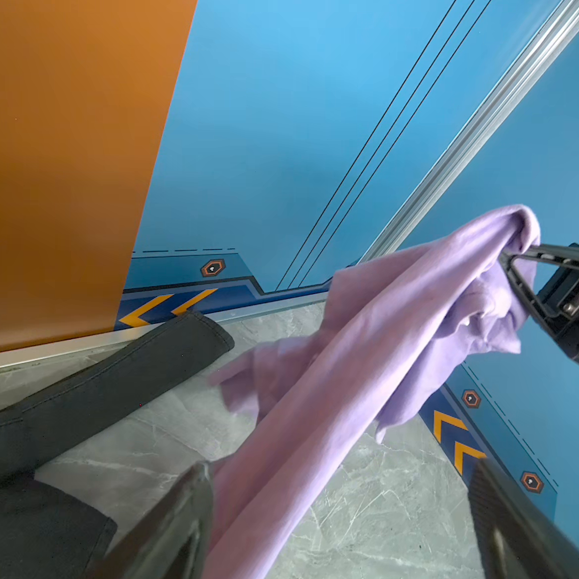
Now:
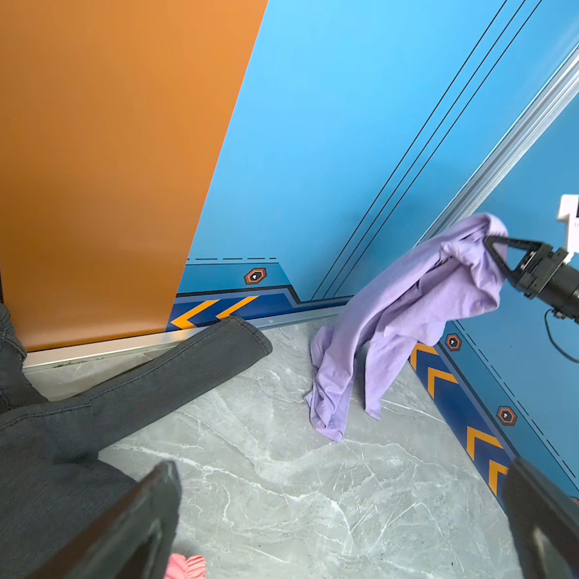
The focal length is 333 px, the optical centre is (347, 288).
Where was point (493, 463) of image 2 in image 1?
[459, 444]
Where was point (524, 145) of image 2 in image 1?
[487, 131]
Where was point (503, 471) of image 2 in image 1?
[468, 452]
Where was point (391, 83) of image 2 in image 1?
[352, 61]
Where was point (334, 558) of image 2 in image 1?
[303, 555]
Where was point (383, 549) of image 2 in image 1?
[352, 540]
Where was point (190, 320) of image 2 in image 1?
[142, 316]
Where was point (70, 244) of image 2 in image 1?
out of view
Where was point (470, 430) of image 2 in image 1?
[437, 414]
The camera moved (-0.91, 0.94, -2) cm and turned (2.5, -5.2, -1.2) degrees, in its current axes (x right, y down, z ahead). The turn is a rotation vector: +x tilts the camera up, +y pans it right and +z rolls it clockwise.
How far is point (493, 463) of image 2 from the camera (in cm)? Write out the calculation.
In image 1: (459, 444)
Lens distortion: small, but non-square pixels can throw off triangulation
Estimated depth ≈ 79.0 cm
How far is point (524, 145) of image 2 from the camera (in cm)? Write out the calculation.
In image 1: (487, 131)
Lens distortion: small, but non-square pixels can throw off triangulation
Estimated depth ≈ 70.6 cm
